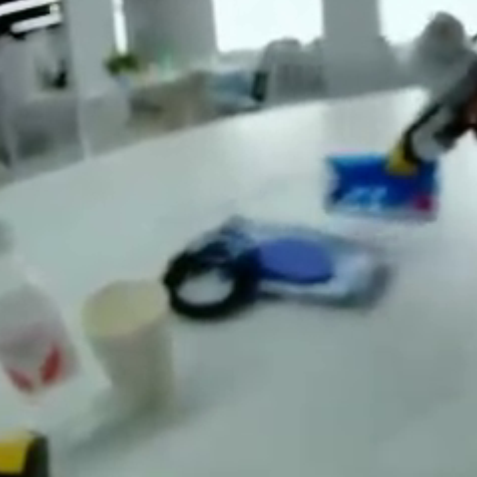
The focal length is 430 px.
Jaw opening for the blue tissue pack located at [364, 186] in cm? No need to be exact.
approximately 7 centimeters
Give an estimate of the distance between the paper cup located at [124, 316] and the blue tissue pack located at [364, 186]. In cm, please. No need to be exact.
approximately 31 centimeters
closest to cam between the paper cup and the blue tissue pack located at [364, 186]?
the paper cup
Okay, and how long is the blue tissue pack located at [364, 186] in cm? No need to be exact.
approximately 13 centimeters
